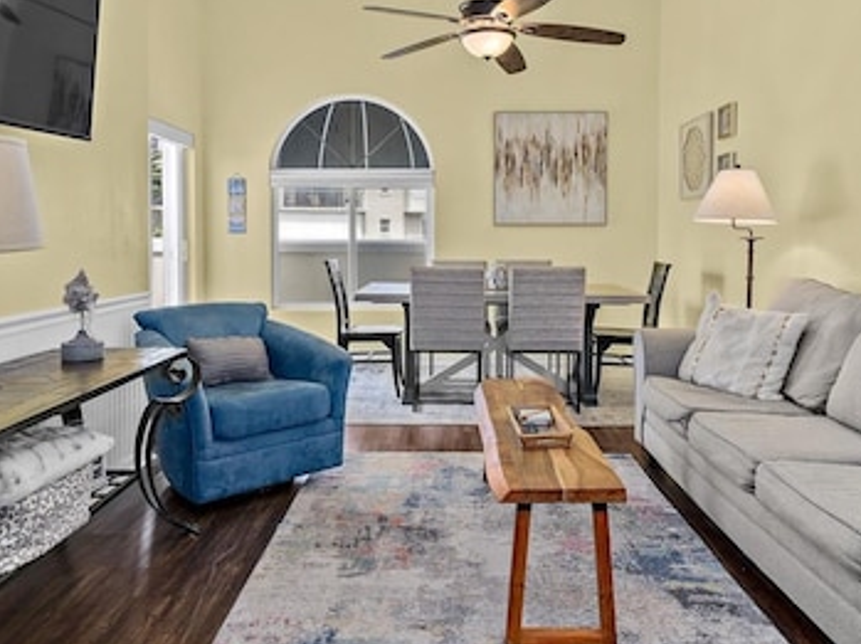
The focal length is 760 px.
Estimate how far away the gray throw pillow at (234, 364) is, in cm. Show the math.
Endpoints: (193, 363), (268, 356)
True size ≈ 35.3 cm
Size in pixels = sqrt((268 - 193)^2 + (363 - 356)^2) = 75 px
Depth = focal length * true size / size in pixels = 760 * 35.3 / 75 = 357.7 cm
